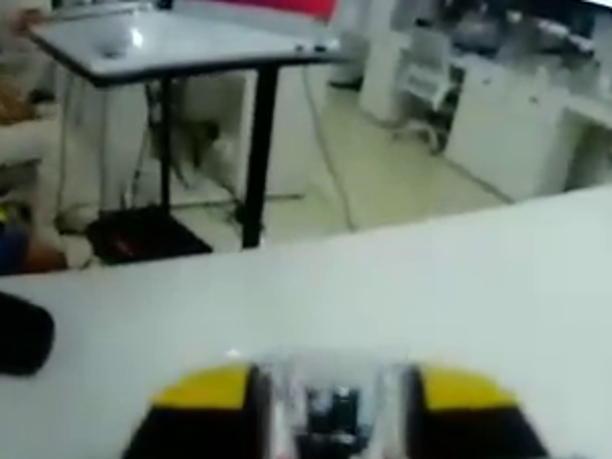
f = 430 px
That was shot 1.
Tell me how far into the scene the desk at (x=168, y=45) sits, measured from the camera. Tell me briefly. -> Looks like 0.32 m.
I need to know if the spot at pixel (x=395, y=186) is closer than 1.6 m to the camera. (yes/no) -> No
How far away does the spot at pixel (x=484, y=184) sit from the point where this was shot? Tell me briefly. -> Around 2.72 m.
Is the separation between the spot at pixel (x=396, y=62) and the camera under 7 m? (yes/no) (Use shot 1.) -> Yes
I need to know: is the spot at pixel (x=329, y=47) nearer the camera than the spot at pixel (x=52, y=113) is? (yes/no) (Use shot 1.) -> Yes
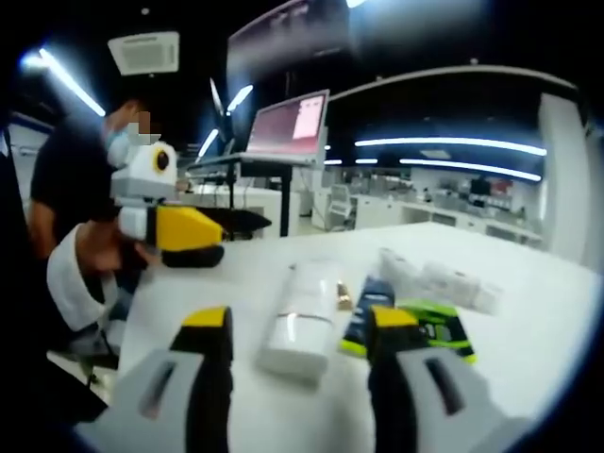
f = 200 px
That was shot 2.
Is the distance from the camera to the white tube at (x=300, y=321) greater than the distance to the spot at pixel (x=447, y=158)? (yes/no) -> No
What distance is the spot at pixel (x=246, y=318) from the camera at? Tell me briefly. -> Looks like 0.16 m.
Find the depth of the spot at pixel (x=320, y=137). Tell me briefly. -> Estimated at 0.53 m.
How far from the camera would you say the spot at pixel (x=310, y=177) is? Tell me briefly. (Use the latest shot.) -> 4.08 m.
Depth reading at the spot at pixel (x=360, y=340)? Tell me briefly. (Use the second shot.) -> 0.13 m.
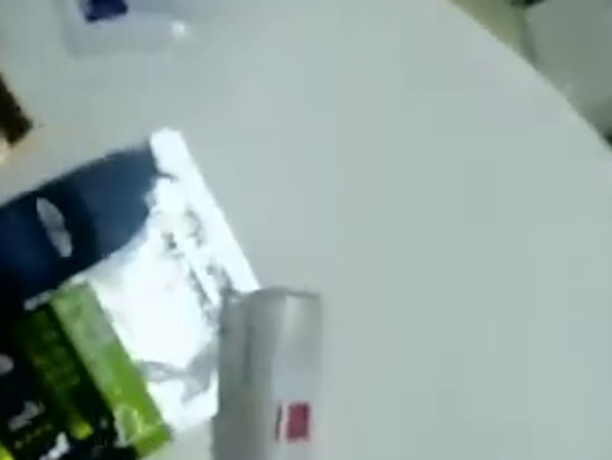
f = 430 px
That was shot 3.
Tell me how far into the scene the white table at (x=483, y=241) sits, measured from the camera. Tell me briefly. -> 0.29 m from the camera.
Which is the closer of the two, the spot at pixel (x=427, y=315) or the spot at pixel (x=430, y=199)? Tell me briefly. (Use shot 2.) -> Going with the spot at pixel (x=427, y=315).
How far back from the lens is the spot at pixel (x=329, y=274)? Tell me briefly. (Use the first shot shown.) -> That's 0.39 m.
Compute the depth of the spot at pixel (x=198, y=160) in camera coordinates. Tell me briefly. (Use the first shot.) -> I'd say 1.97 m.
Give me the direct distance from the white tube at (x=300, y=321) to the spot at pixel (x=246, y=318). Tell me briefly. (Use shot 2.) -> Estimated: 0.07 m.
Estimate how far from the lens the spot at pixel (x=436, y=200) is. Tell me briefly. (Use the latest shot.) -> 0.27 m, roughly.
